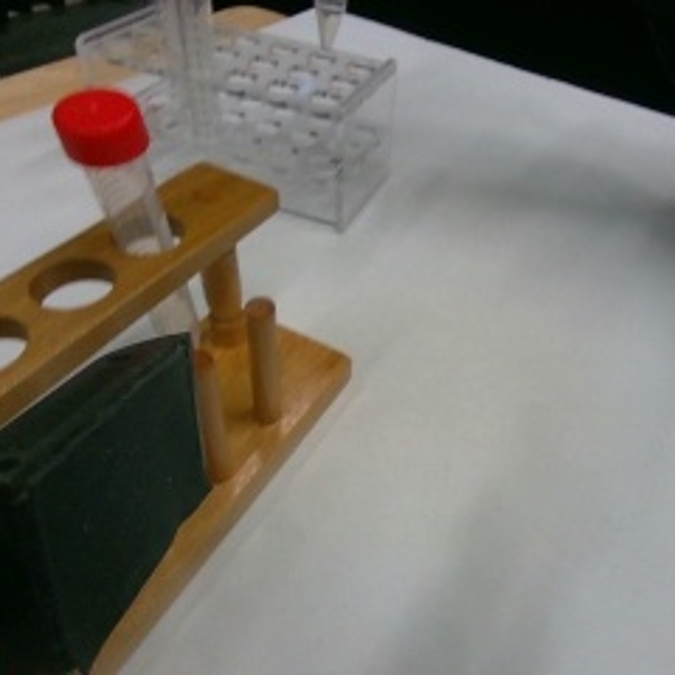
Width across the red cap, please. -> Close to 1.9 centimeters.
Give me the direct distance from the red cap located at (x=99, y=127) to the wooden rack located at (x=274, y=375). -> They're about 9.6 centimeters apart.
